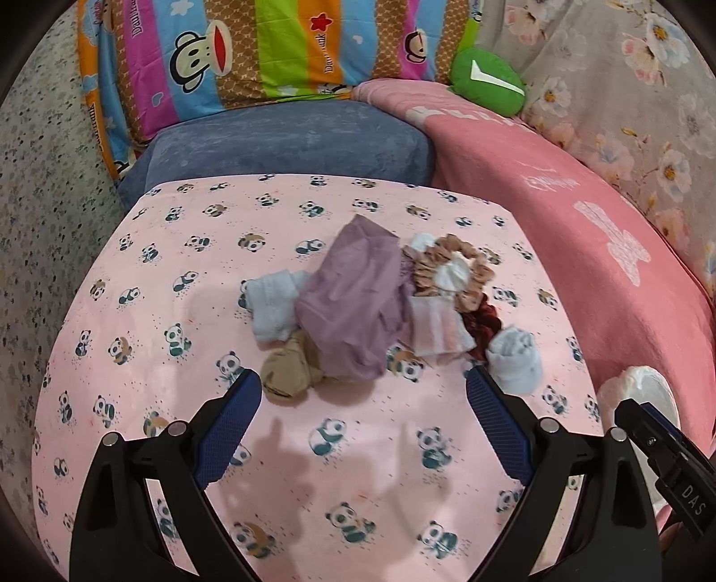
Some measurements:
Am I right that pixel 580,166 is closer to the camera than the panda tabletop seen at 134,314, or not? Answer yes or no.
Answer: no
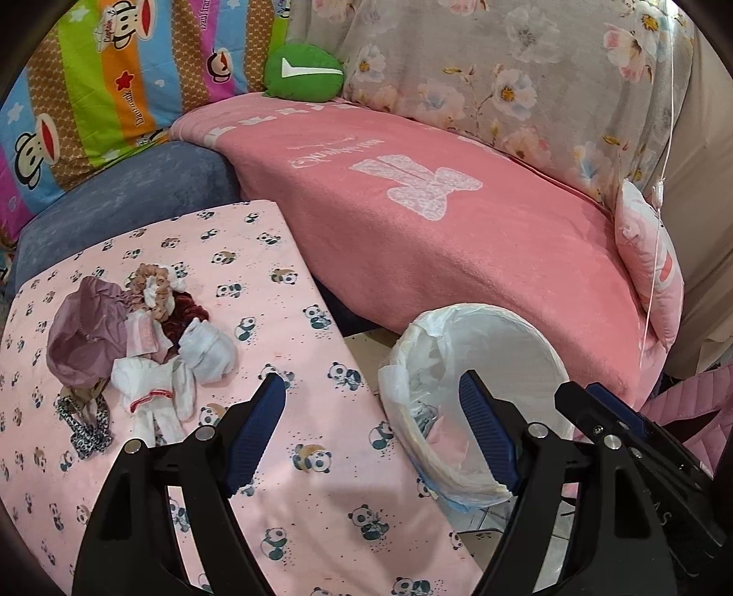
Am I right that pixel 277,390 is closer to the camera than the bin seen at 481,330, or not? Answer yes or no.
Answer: yes
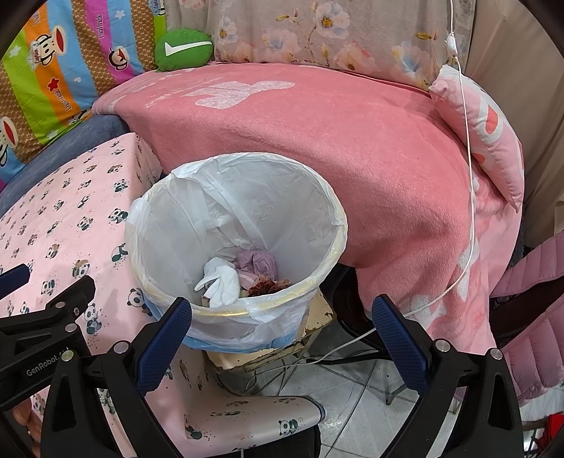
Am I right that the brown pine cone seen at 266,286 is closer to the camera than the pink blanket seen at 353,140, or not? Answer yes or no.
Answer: no
